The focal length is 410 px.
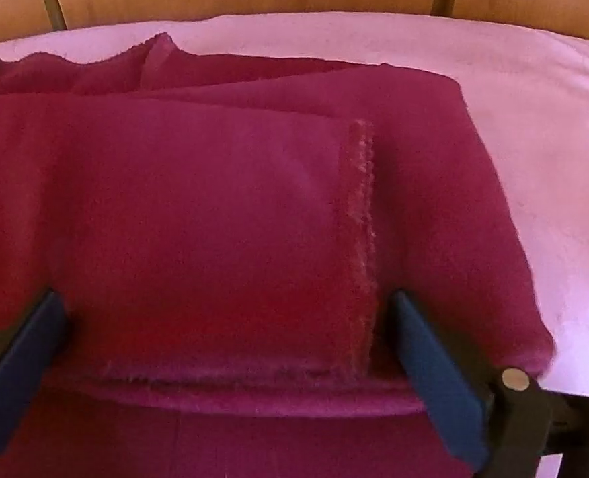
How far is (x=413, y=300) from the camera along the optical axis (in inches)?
4.37

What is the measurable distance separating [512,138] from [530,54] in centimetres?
14.7

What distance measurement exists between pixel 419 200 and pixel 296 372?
0.077 m

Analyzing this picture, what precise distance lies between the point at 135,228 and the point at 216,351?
0.051 meters

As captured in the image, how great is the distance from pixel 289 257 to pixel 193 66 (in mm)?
140

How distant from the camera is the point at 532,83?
10.39 inches

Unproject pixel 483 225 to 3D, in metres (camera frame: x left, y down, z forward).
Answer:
(-0.068, -0.003, 0.137)

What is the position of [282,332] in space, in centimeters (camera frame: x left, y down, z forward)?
(0.3, 2.5, 11.1)

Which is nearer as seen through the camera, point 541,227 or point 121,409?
point 121,409

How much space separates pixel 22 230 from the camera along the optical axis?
12.3 cm

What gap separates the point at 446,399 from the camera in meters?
0.087

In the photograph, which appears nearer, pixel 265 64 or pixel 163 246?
pixel 163 246

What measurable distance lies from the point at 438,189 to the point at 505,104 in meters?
0.147

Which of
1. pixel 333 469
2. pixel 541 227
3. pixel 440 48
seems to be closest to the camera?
pixel 333 469

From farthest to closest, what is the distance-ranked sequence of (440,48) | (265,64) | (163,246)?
(440,48) > (265,64) > (163,246)

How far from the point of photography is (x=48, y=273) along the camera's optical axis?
118 mm

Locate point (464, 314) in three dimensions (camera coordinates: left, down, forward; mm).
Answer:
(-54, 25, 121)

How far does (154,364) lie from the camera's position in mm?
105

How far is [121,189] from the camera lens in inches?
5.37

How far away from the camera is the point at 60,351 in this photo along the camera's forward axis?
0.105m

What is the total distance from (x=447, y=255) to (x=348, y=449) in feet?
0.225

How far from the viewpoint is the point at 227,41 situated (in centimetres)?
28.0

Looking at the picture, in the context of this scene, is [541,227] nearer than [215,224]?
No
